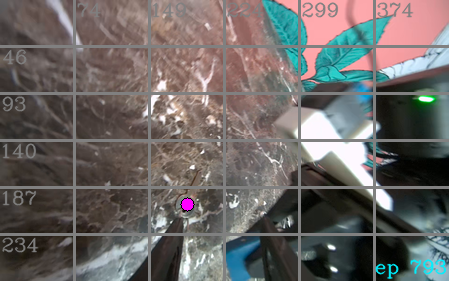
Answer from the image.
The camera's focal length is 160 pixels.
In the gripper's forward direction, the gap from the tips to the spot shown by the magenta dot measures 4.2 cm.
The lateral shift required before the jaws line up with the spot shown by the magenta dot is 2.8 cm left.
